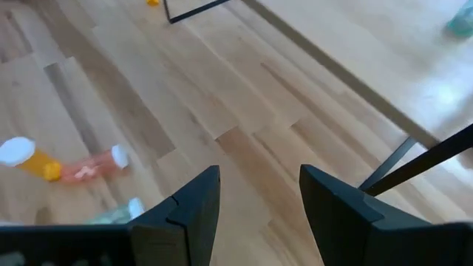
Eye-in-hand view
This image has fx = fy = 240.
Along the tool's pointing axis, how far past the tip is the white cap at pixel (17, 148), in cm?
10.4 cm.
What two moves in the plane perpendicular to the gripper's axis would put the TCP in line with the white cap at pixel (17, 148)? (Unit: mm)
Left: 218 mm, then down: 35 mm.
